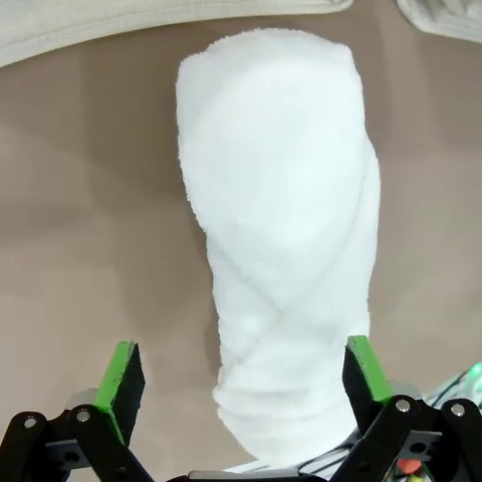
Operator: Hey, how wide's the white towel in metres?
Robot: 0.074
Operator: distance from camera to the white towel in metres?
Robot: 0.137
